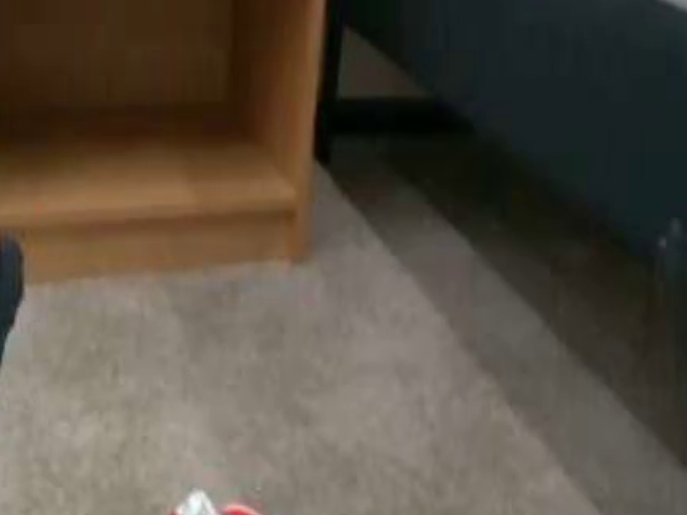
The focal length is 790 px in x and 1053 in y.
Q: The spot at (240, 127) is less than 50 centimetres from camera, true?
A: no
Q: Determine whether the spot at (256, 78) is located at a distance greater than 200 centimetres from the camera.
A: no
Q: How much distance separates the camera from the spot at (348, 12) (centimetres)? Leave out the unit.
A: 112.5
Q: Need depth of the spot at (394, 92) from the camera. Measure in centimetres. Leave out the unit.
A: 137.9
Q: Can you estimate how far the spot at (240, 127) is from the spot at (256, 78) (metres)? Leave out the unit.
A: 0.071
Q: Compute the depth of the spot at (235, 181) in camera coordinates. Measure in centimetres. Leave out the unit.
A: 96.6
